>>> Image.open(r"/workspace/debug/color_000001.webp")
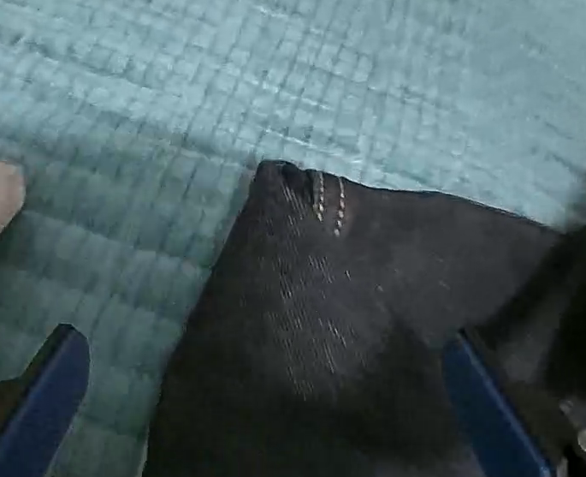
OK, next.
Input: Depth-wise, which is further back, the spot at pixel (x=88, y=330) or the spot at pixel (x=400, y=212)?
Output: spot at pixel (x=400, y=212)
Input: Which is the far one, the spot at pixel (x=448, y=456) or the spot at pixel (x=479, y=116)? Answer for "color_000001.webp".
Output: spot at pixel (x=479, y=116)
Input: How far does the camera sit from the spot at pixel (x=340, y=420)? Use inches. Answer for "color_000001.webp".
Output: 5.2
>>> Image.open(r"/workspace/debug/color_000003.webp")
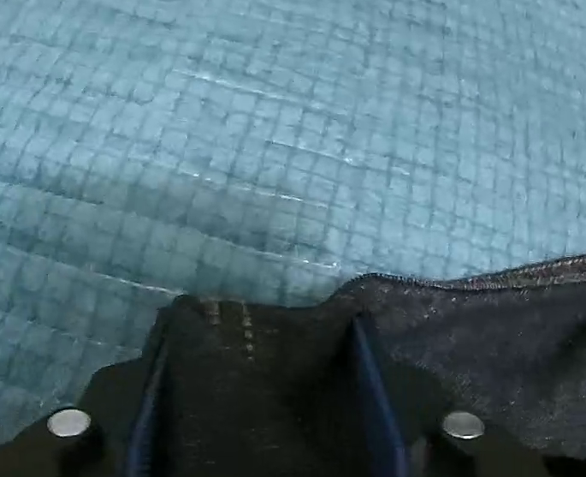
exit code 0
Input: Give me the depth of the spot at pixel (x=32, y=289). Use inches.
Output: 4.8
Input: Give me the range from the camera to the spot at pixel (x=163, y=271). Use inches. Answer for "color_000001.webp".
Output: 6.0
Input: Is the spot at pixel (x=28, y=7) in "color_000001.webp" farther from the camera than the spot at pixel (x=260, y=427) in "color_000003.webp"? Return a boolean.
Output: True
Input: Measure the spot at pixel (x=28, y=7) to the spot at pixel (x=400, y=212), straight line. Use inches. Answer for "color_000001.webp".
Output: 6.1
